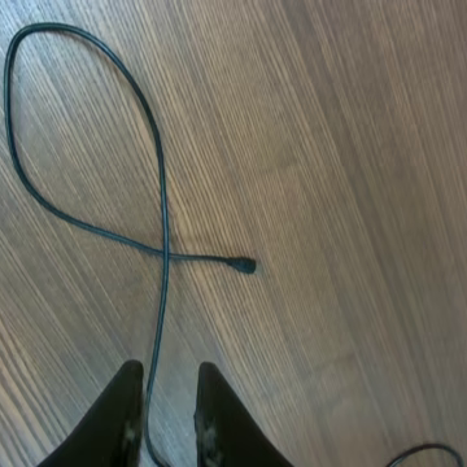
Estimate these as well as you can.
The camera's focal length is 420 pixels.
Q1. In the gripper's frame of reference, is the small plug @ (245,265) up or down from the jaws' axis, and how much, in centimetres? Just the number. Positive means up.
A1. -8

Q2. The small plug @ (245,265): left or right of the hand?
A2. right

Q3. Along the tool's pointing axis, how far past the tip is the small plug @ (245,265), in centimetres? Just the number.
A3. 19

